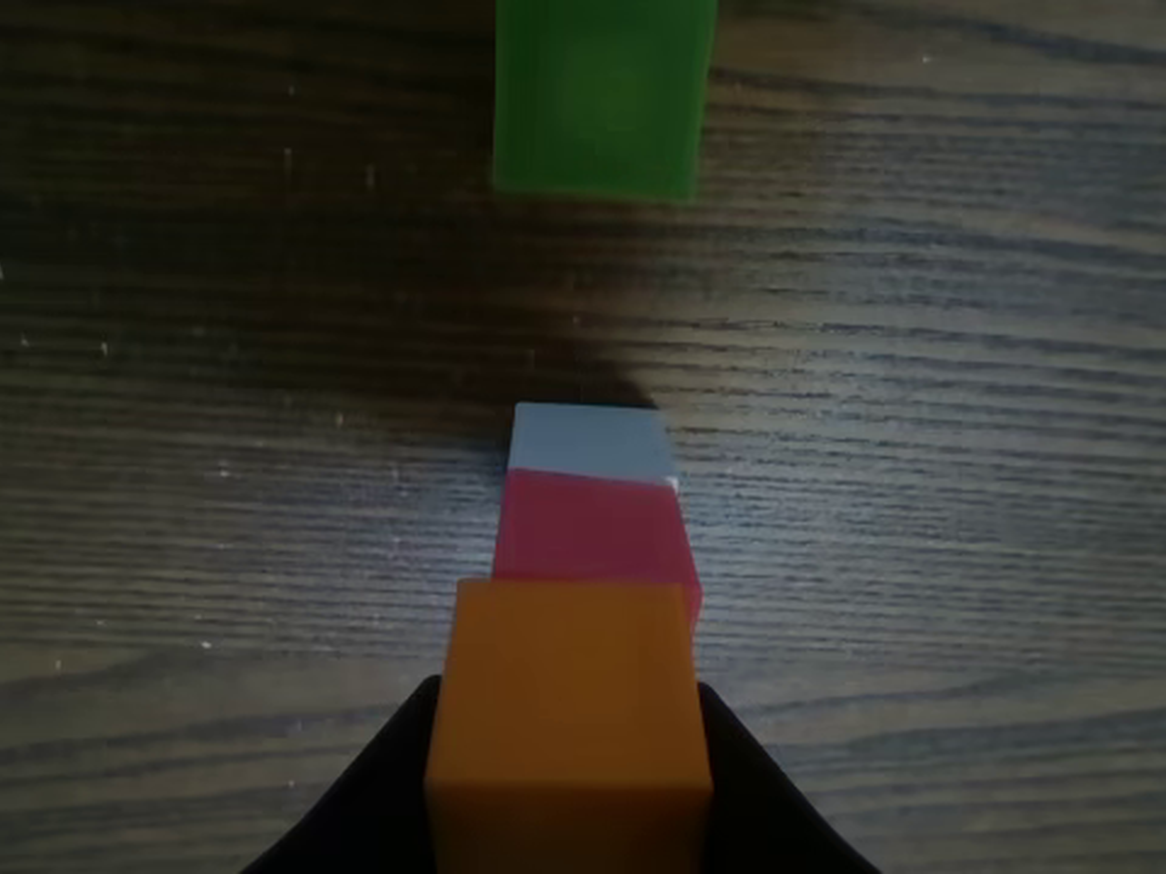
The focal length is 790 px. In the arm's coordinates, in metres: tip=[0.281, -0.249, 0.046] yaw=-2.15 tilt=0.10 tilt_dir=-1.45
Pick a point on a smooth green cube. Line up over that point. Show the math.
Smooth green cube: at (601, 98)
Spot straight below the gripper: (553, 508)
Error right in the picture ~ 0.006 m
Error up in the picture ~ 0.071 m
Picture right, in the arm's axes = (cos(yaw), sin(yaw)) = (cos(-2.15), sin(-2.15)) = (-0.547, -0.837)
Picture up, in the arm's axes = (-sin(yaw), cos(yaw)) = (0.837, -0.547)
Move = error right * picture right + error up * picture up = 0.006 * (-0.547, -0.837) + 0.071 * (0.837, -0.547) = (0.056, -0.044) m
New position = tip + move = (0.281, -0.249) + (0.056, -0.044) = (0.337, -0.293) m
Distance to move = sqrt(0.056**2 + (-0.044)**2) = 0.071 m
Lined up before the move (within 0.02 m)? 0.071 >= 0.02, so no
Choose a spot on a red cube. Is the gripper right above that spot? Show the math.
Red cube: at (598, 540)
Spot straight below the gripper: (553, 508)
Error right in the picture ~ 0.006 m
Error up in the picture ~ 0.016 m (as if seen from straight overhead; perspective puts the point's pixel below the landing spot)
Picture right, in the arm's axes = (cos(yaw), sin(yaw)) = (cos(-2.15), sin(-2.15)) = (-0.547, -0.837)
Picture up, in the arm's axes = (-sin(yaw), cos(yaw)) = (0.837, -0.547)
Move = error right * picture right + error up * picture up = 0.006 * (-0.547, -0.837) + 0.016 * (0.837, -0.547) = (0.010, -0.014) m
New position = tip + move = (0.281, -0.249) + (0.010, -0.014) = (0.291, -0.263) m
Distance to move = sqrt(0.010**2 + (-0.014)**2) = 0.017 m
Lined up (within 0.02 m)? 0.017 < 0.02, so yes
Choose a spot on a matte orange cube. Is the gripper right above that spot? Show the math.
Matte orange cube: at (569, 712)
Spot straight below the gripper: (553, 508)
Error right in the picture ~ 0.001 m
Error up in the picture ~ 0.015 m (as if seen from straight overhead; perspective puts the point's pixel below the landing spot)
Picture right, in the arm's axes = (cos(yaw), sin(yaw)) = (cos(-2.15), sin(-2.15)) = (-0.547, -0.837)
Picture up, in the arm's axes = (-sin(yaw), cos(yaw)) = (0.837, -0.547)
Move = error right * picture right + error up * picture up = 0.001 * (-0.547, -0.837) + 0.015 * (0.837, -0.547) = (0.012, -0.009) m
New position = tip + move = (0.281, -0.249) + (0.012, -0.009) = (0.293, -0.258) m
Distance to move = sqrt(0.012**2 + (-0.009)**2) = 0.015 m
Lined up (within 0.02 m)? 0.015 < 0.02, so yes
